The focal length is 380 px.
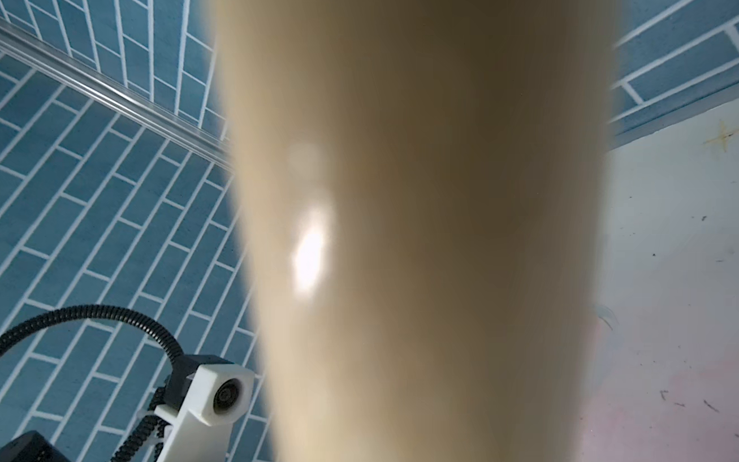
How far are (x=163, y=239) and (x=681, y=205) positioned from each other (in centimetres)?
78.4

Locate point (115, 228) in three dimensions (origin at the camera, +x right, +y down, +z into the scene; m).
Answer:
(-0.429, -0.005, 0.723)

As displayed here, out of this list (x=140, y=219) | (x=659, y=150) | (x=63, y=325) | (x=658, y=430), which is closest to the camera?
(x=658, y=430)

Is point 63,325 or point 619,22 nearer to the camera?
point 619,22

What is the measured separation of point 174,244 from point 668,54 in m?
0.79

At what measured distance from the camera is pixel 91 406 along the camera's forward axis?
2.182ft

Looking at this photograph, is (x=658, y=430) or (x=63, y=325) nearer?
(x=658, y=430)

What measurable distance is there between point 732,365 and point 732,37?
0.26m

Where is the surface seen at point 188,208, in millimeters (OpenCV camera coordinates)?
(-335, -39, 776)

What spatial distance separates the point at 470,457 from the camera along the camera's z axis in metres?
0.07

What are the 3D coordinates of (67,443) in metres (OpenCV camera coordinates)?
(-0.446, 0.295, 0.646)

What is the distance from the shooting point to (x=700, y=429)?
0.766ft

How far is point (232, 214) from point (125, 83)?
0.889 ft

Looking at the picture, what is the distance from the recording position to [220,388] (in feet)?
0.80

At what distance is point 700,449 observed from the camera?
0.23 metres

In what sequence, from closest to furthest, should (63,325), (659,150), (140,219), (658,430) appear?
(658,430) → (659,150) → (63,325) → (140,219)

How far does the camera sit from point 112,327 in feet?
2.28

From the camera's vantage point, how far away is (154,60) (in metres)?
0.64

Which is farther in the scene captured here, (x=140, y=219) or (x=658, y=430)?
(x=140, y=219)

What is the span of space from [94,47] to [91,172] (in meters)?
0.19

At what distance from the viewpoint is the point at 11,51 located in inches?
27.36

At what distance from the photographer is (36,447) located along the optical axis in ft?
0.81

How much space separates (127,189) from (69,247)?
0.12 metres
